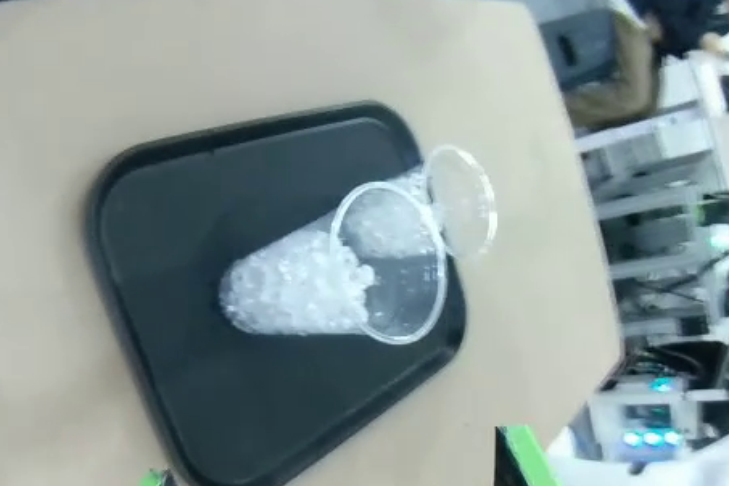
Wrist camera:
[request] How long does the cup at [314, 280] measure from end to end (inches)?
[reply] The longest measurement of the cup at [314, 280] is around 5.1 inches.
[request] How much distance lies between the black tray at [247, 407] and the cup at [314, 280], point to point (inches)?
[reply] Going straight from the black tray at [247, 407] to the cup at [314, 280] covers 5.9 inches.
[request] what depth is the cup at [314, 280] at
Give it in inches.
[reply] The camera's distance to the cup at [314, 280] comes out to 13.0 inches.
